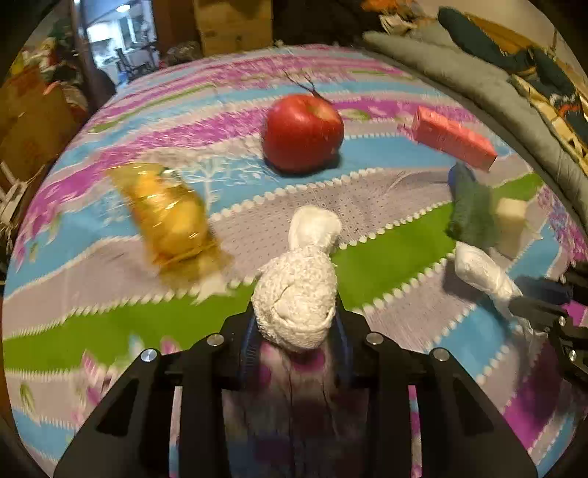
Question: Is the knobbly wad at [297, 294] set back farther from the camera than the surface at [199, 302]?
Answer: no

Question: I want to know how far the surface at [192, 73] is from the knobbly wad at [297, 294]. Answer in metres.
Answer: about 0.720 m

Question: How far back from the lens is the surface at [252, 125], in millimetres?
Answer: about 256 mm

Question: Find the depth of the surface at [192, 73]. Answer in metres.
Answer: about 0.474 m

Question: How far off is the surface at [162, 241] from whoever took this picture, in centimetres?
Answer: about 13.3 cm

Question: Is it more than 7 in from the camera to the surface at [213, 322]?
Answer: no

